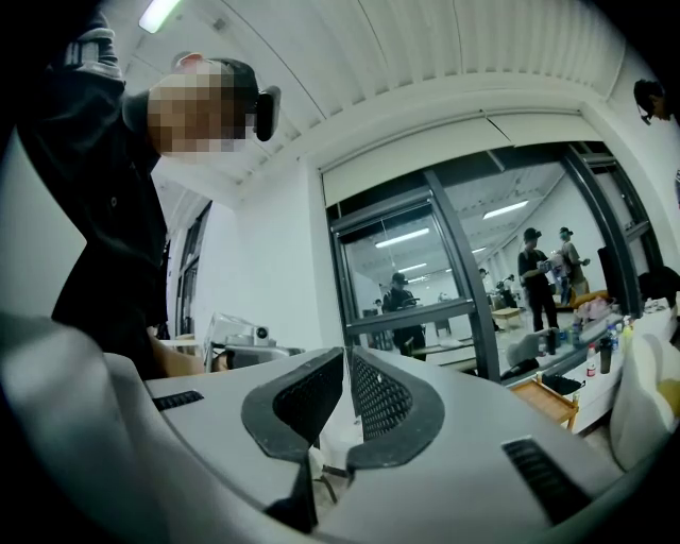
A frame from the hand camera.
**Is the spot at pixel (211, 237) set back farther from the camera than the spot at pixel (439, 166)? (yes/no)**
yes

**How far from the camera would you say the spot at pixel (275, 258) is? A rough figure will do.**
117 cm

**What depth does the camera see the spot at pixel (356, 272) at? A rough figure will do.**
134 cm

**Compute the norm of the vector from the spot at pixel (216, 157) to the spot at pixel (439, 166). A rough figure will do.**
230 cm

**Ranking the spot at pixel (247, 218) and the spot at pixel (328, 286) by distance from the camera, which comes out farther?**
the spot at pixel (247, 218)

